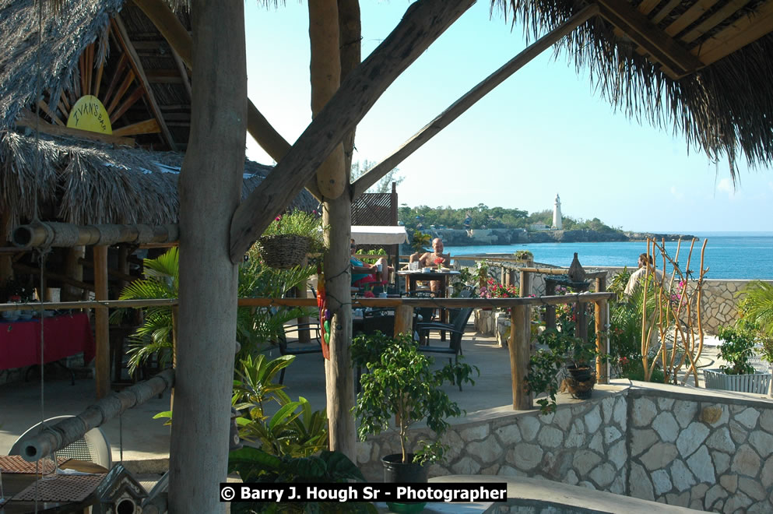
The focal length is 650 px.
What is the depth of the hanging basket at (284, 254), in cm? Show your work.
Edges: (258, 243), (310, 243)
Physical size ≈ 32.4 cm
Size in the image = 310 - 258 = 52 px
Distance from the camera = focal length × physical size / size in the image = 650 × 32.4 / 52 = 405.0 cm
